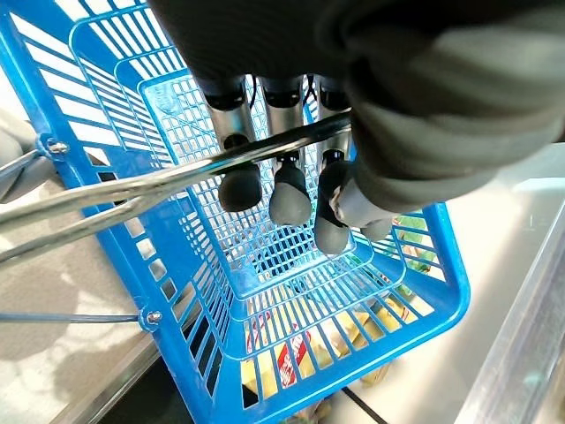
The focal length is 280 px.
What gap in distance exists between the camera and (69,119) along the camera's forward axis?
0.675 ft

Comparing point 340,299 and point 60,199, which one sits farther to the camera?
point 340,299

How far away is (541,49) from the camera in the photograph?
0.136 ft

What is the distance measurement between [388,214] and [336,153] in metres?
0.053

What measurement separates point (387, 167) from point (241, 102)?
6.8cm

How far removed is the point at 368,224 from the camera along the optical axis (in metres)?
0.114

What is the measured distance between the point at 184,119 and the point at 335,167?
0.397 m

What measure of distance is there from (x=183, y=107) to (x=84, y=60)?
0.180 m

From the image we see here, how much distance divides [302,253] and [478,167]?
16.97 inches

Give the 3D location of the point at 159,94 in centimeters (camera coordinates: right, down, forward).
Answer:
(-19.1, -19.7, 41.1)

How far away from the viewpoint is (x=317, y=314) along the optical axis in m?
0.387

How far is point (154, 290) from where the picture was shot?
8.81 inches

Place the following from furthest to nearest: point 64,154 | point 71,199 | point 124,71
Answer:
1. point 124,71
2. point 64,154
3. point 71,199

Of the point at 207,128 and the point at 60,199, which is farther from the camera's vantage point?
the point at 207,128

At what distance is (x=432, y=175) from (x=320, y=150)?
7.8cm

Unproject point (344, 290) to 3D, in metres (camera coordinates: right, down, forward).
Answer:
(0.081, 0.091, 0.401)

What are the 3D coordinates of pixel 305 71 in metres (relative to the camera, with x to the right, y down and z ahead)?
(0.005, -0.043, 0.075)

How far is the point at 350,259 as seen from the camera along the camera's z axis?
46.6 cm

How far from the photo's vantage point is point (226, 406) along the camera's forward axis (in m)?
0.267

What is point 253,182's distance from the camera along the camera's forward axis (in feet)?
0.388

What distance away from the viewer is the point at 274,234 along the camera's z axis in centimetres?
49.1

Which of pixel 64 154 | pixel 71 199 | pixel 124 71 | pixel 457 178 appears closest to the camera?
pixel 457 178
